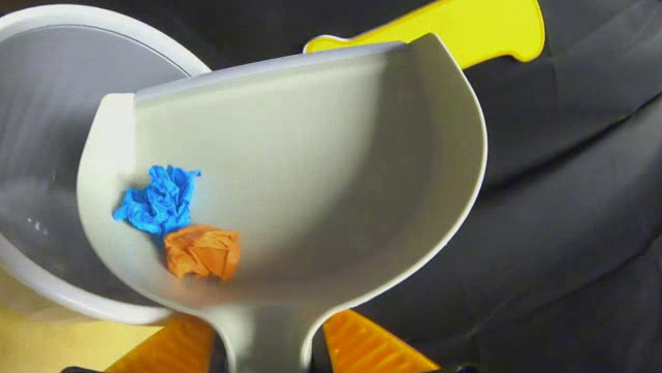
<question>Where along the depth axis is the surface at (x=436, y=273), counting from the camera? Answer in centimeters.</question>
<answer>59.6 centimeters.</answer>
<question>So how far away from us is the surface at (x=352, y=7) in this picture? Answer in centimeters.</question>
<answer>29.1 centimeters or so.</answer>
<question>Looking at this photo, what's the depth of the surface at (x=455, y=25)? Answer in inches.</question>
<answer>It's 12.0 inches away.</answer>
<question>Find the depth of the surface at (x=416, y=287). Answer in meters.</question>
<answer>Looks like 0.601 meters.</answer>
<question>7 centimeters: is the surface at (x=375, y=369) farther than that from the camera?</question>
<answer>yes</answer>
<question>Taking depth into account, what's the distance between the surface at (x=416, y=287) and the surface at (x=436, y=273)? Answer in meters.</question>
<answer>It's about 0.048 meters.</answer>
